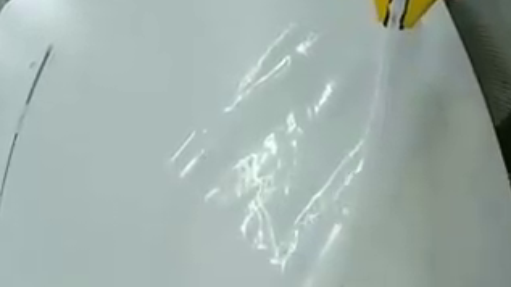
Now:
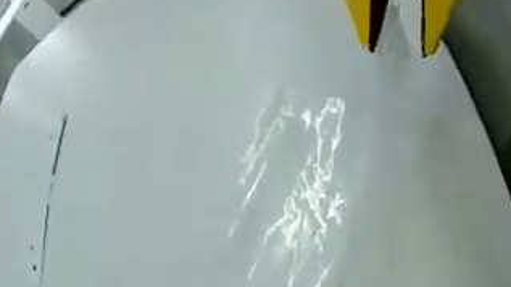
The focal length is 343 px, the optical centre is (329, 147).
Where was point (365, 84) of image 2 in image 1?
[372, 59]
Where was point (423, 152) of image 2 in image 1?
[424, 130]
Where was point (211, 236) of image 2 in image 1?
[187, 193]
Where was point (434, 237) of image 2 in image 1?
[429, 219]
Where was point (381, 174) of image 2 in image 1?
[378, 147]
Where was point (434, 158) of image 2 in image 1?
[435, 138]
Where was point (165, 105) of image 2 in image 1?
[154, 54]
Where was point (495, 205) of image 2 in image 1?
[494, 193]
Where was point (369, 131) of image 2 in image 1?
[371, 102]
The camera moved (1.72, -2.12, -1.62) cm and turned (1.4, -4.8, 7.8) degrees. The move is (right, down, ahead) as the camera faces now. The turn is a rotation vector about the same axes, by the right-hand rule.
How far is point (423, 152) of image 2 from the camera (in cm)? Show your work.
In image 1: (424, 130)
Lens distortion: small
Without the rotation = (424, 130) rotated by (-1.4, 4.8, -7.8) degrees = (453, 123)
Parallax in x = 453 - 423 = 30 px
Pixels from centre = 453 - 329 = 124 px
Depth = (focal length × move right - pixels from centre × move ahead) / parallax = (343 × 1.72 - 124 × (-1.62)) / 30 = (589.96 - (-200.88)) / 30 = 790.84 / 30 = 26.4 cm
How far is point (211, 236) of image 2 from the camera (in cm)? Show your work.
In image 1: (187, 193)
Lens distortion: too large to triangulate
Depth by eye ≈ 28.0 cm
